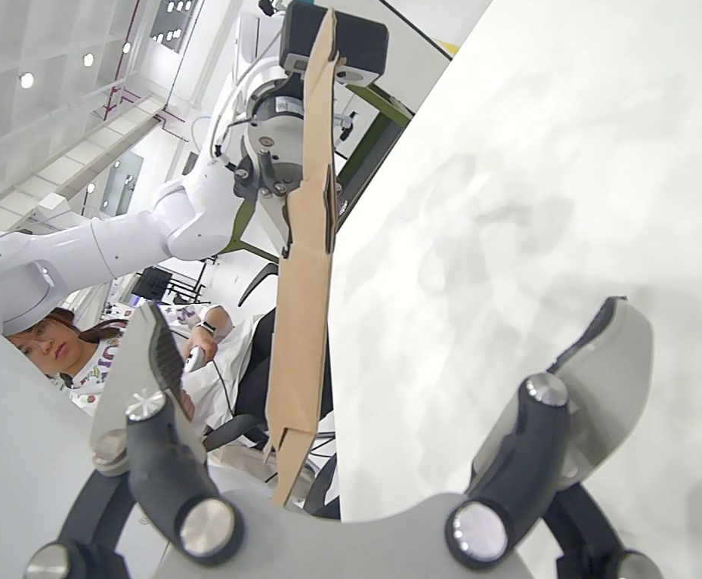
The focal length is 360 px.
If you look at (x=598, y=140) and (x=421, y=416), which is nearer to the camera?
(x=598, y=140)

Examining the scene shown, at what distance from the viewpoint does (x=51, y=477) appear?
14.37 inches

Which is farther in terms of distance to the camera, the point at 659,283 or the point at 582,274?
the point at 582,274

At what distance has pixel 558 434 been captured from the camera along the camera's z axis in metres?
0.068

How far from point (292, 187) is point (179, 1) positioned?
728.5 centimetres

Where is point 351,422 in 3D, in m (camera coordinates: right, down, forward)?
(-0.001, 0.182, 0.498)

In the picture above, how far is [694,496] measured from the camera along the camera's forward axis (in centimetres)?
16.8

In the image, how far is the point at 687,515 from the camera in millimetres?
168

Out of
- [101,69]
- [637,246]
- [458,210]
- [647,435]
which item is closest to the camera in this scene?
[647,435]

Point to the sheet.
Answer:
[302, 320]

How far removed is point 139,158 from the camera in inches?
226.23

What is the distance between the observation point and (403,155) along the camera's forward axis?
2.048 feet

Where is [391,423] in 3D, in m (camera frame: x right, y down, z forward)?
(0.046, 0.154, 0.417)

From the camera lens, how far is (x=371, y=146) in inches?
47.48

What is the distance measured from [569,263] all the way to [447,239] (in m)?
0.170

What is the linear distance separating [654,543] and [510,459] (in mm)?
202

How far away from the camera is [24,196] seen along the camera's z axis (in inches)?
189.00

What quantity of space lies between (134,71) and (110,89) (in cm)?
51.1
